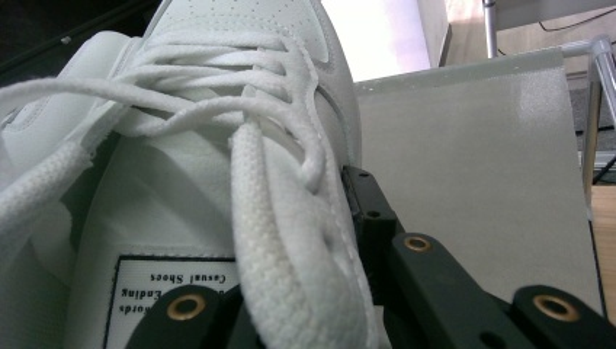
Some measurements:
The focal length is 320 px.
Pixel (517, 243) is how far from the printed label near (170, 279)? Roughly is fine.
roughly 16 cm
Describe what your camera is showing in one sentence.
A white lace-up shoe with a printed label on its tongue is seen up close beside black gripper parts, with a plain grey surface and metal legs behind.
Does pixel (517, 243) or pixel (266, 135) sit farther from the camera?
Pixel (517, 243) sits farther back.
Work out whether pixel (491, 38) or pixel (163, 191) is the more distant one.
Pixel (491, 38) sits farther back.
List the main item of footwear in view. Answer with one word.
Shoe
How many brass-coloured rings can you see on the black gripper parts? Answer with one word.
Three
depth from camera for the printed label near (170, 279)
Roughly is fine.
9 cm or so.
